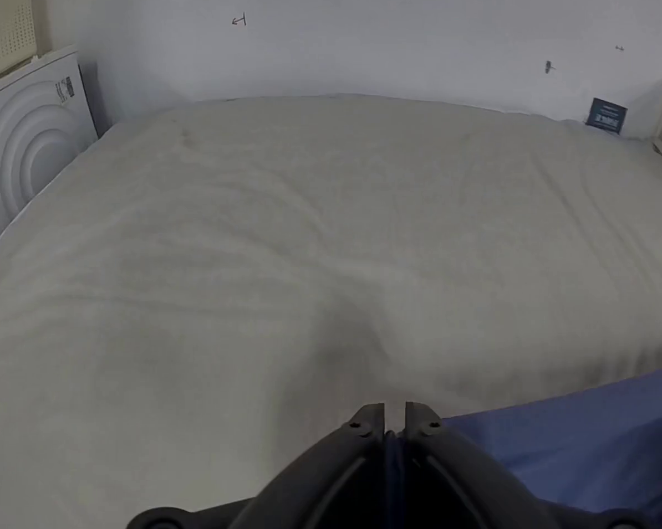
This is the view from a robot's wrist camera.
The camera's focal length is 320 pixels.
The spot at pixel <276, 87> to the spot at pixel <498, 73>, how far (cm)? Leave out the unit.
70.4
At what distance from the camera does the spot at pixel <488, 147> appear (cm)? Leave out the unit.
56.6
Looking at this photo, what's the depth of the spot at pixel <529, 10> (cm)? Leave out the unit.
60.4
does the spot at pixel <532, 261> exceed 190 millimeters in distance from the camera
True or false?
True.
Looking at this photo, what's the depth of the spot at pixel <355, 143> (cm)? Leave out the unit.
56.4
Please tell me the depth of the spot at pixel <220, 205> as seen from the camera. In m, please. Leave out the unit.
0.432
